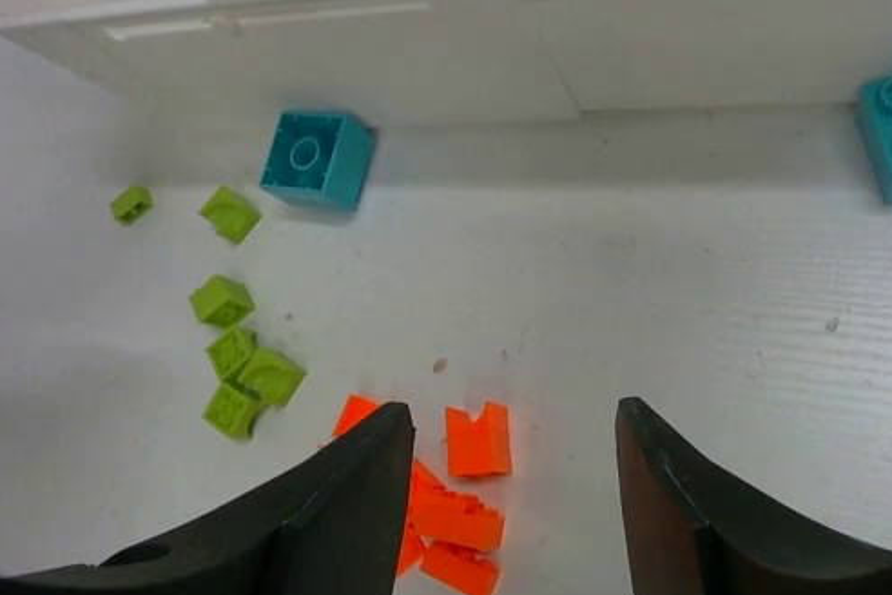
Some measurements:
What would you say the width of the lime green lego at (222, 303) is?
a: 20 millimetres b: 91 millimetres c: 43 millimetres d: 192 millimetres
a

